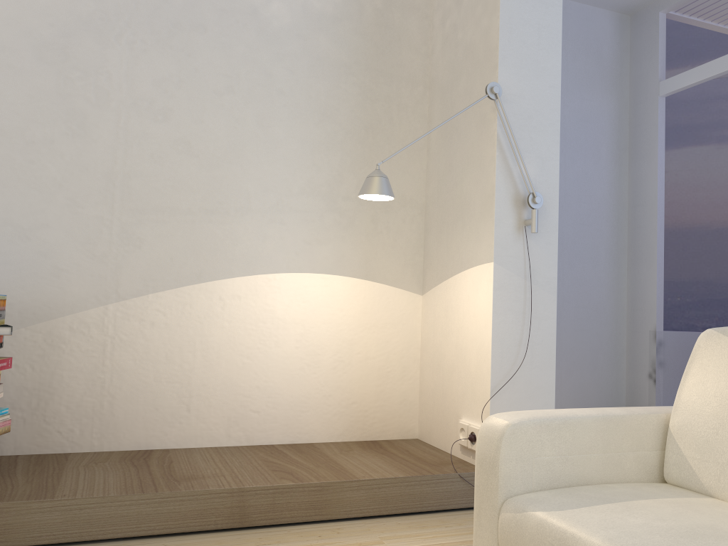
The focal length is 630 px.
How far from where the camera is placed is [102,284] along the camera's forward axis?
2.90m

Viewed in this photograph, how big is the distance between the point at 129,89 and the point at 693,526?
282cm

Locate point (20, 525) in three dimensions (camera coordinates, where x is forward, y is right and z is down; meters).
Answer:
(2.12, -1.16, 0.85)

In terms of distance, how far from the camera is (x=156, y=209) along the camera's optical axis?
3.00 m

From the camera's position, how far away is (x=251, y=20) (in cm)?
321

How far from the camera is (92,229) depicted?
2899 mm

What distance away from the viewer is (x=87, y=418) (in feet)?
9.37

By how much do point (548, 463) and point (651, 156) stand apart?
14.2 feet

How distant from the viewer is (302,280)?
3.24 metres

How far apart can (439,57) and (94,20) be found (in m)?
1.75

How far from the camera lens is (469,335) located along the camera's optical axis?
9.81ft

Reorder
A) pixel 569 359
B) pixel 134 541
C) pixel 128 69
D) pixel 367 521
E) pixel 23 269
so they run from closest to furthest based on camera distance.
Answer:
pixel 134 541
pixel 367 521
pixel 23 269
pixel 128 69
pixel 569 359

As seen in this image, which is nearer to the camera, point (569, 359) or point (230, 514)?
point (230, 514)

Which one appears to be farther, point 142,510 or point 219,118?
point 219,118

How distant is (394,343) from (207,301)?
102cm

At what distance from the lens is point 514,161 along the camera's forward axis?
114 inches

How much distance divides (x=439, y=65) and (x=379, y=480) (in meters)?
2.19

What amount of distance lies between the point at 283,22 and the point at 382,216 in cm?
113

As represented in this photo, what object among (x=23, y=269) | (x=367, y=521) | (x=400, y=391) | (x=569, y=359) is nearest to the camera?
(x=367, y=521)

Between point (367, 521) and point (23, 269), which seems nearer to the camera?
point (367, 521)

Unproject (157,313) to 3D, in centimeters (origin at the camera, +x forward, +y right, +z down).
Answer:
(298, -98, 19)

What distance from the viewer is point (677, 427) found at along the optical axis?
186cm

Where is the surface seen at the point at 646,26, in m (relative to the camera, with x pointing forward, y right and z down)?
(5.48, 2.45, -2.14)
